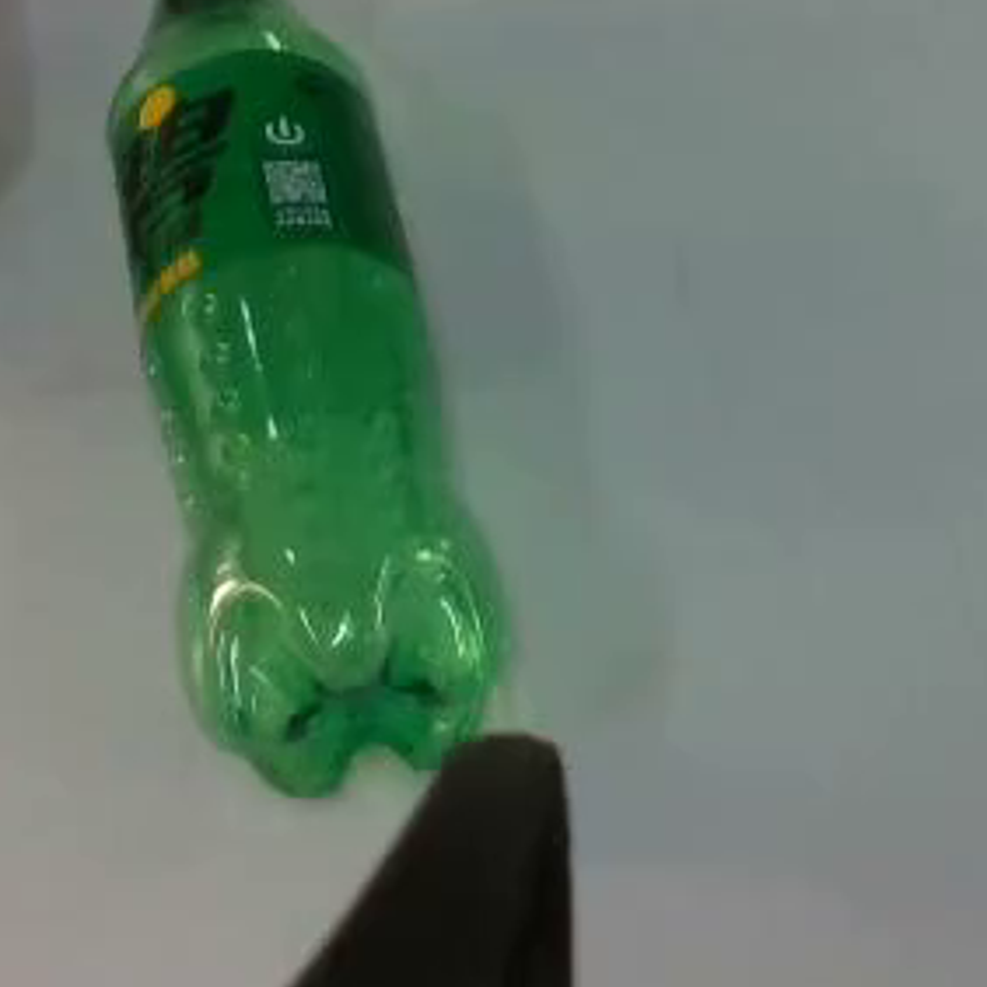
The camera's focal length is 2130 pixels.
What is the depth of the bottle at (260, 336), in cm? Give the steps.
Physical size ~ 5.7 cm
Endpoints: (143, 353), (420, 314)
Size in the image = sqrt((420 - 143)**2 + (353 - 314)**2) = 280 px
Depth = focal length * physical size / size in the image = 2130 * 5.7 / 280 = 43.4 cm
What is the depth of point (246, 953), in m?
0.41
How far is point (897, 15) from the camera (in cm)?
56.5
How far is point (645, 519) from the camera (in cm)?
46.7
